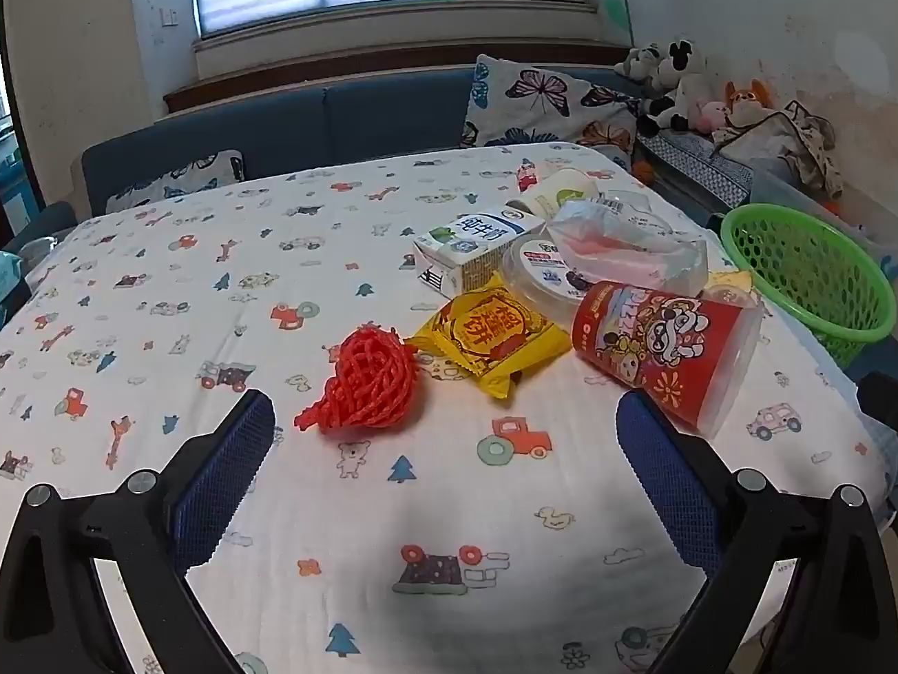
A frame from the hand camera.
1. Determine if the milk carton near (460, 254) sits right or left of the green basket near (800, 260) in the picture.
Left.
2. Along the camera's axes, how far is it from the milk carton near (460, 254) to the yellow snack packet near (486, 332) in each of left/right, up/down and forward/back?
Right by 0.014 meters, down by 0.052 meters, back by 0.066 meters.
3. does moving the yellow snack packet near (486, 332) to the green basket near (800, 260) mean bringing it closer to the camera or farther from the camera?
Farther.
